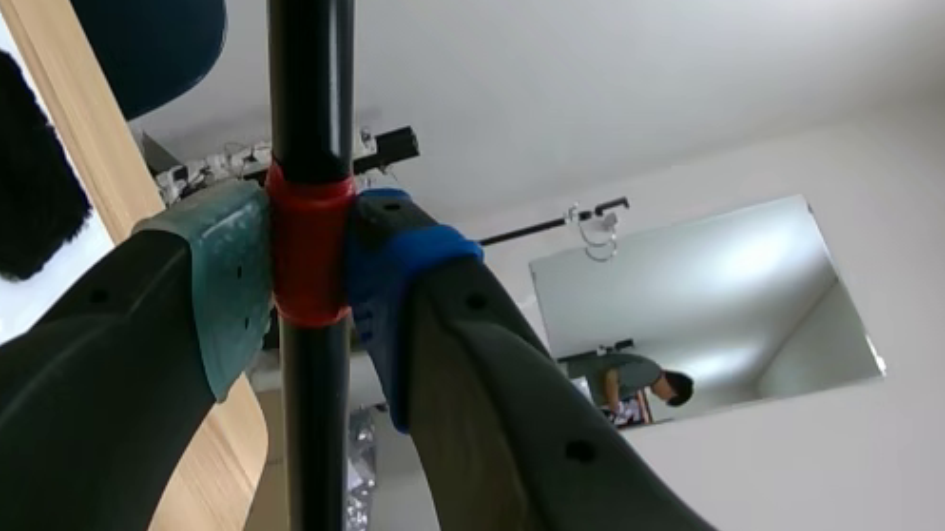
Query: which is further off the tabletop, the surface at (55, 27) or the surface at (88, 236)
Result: the surface at (88, 236)
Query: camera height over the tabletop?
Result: about 31.3 centimeters
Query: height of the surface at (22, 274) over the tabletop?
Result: about 8.2 centimeters
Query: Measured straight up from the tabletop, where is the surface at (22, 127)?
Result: about 8.1 centimeters
